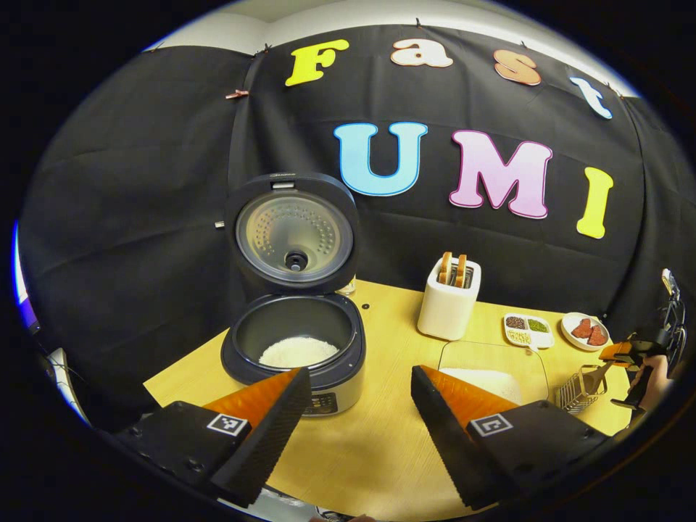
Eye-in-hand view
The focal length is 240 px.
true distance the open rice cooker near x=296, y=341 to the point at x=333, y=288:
5.9 inches
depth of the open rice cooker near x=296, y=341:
17.6 inches
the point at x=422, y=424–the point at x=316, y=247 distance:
16.1 inches
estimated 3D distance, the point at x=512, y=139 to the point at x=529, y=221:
12.1 inches
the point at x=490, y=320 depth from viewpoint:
22.0 inches
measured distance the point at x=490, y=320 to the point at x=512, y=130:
26.7 inches
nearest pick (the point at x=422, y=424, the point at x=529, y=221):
the point at x=422, y=424
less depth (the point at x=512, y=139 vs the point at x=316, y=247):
the point at x=316, y=247
